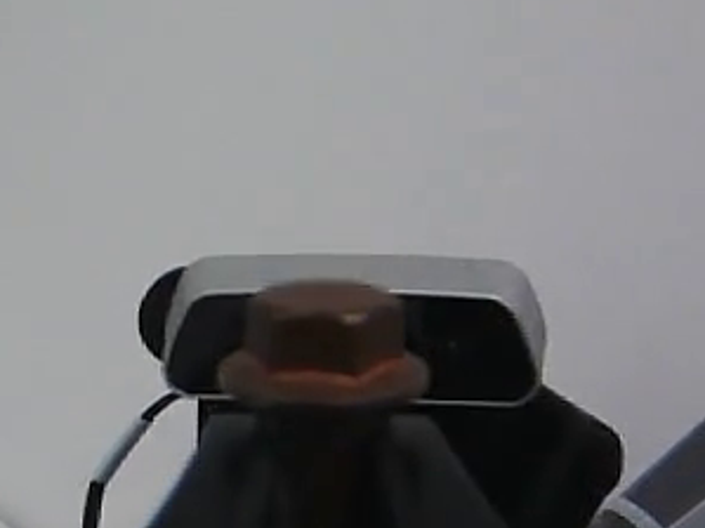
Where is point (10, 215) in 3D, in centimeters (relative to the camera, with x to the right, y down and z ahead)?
(-20.2, -2.8, 68.0)

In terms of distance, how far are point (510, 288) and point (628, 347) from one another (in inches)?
16.49

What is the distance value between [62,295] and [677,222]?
35.1cm

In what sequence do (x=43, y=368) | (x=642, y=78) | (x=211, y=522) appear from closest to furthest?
(x=211, y=522) → (x=642, y=78) → (x=43, y=368)

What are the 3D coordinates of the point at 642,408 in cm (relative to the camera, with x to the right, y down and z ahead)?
(15.4, 7.7, 63.9)

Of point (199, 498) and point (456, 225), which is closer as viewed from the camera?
point (199, 498)

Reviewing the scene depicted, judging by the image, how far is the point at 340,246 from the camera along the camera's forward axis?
2.113 feet

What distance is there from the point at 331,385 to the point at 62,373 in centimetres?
62.3

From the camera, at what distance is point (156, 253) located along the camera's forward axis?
66.9cm

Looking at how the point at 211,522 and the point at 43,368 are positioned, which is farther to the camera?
the point at 43,368

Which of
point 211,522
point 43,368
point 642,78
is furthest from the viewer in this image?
point 43,368

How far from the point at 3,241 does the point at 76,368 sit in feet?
0.290

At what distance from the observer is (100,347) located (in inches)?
27.33

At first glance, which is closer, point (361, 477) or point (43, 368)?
point (361, 477)

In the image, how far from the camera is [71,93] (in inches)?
25.59

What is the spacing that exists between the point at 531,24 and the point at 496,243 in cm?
11.8

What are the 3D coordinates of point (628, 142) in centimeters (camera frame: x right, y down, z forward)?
(14.0, -6.2, 59.9)

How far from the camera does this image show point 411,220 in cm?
63.3

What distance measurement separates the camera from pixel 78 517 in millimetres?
730

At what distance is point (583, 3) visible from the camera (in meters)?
0.583

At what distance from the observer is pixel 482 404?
0.775 feet

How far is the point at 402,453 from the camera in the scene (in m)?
0.106
